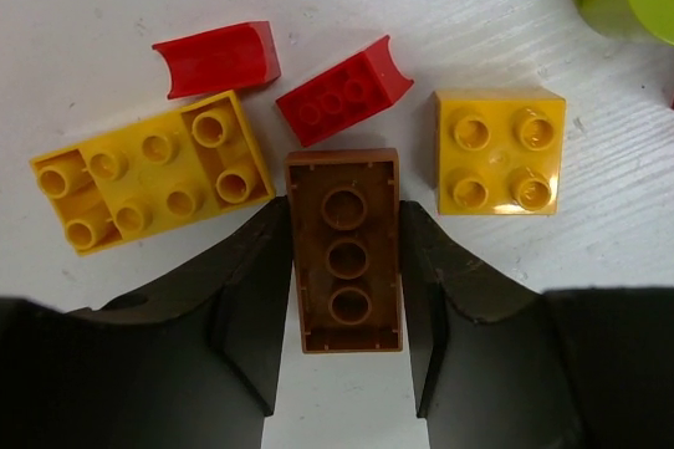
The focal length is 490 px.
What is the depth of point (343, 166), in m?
0.136
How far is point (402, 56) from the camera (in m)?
0.137
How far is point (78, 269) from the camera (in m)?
0.164
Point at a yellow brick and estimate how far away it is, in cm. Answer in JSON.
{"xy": [500, 137], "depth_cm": 12.4}
